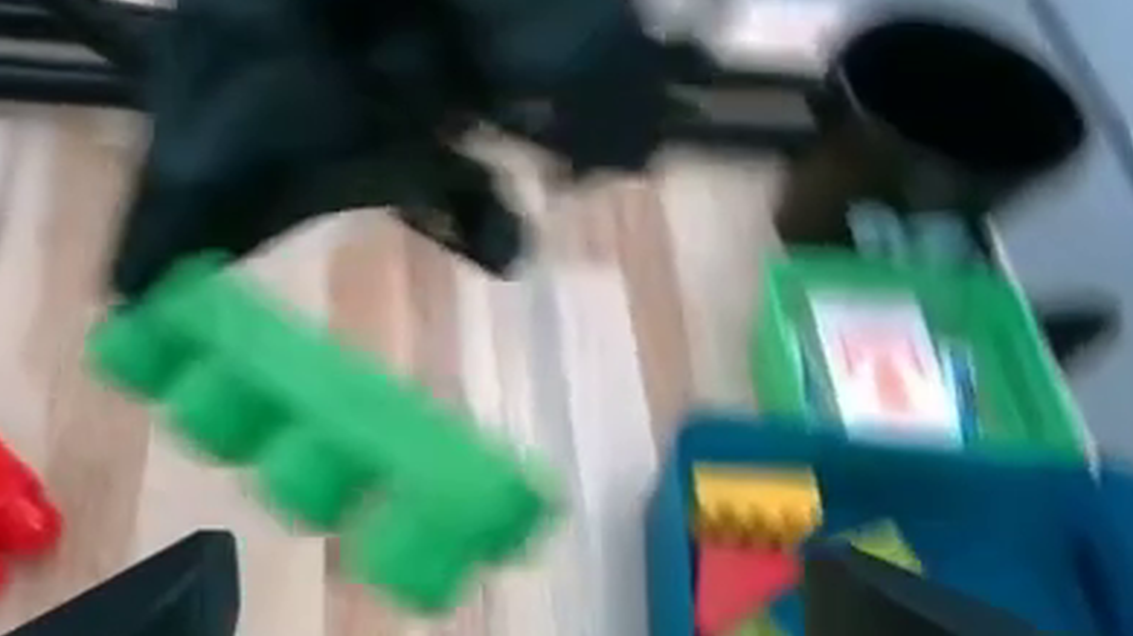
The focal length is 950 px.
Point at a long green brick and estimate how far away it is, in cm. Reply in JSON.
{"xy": [379, 466], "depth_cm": 19.3}
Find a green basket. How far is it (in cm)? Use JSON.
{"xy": [977, 312], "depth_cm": 53.6}
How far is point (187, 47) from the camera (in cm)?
22.8
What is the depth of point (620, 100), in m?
0.200
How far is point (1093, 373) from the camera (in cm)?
175.5
